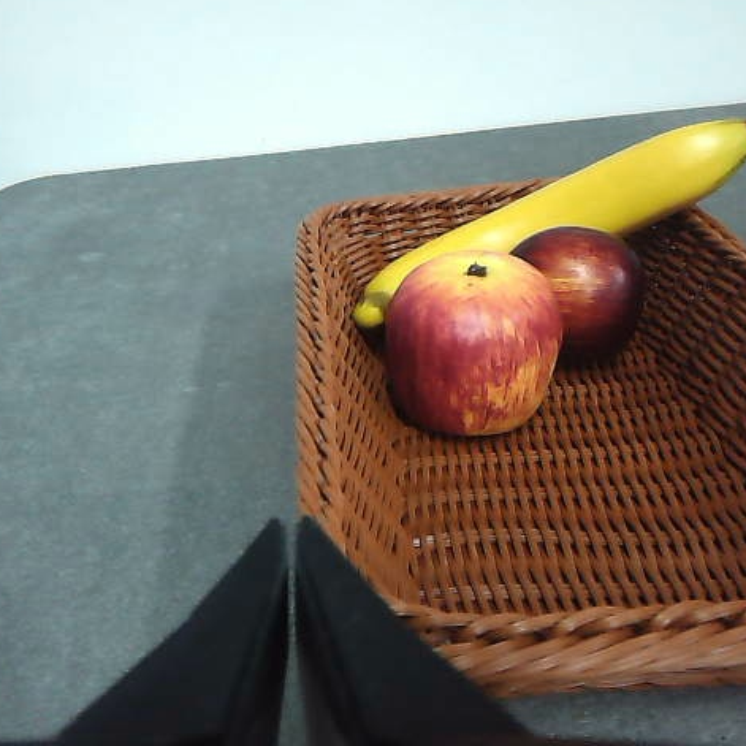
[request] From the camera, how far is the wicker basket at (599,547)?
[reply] Approximately 25 cm.
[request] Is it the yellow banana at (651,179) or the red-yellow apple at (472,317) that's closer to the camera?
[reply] The red-yellow apple is the nearer one.
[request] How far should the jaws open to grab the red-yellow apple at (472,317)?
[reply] I'd estimate 7 cm.
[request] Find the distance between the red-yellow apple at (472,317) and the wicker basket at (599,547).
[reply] That's roughly 9 cm.
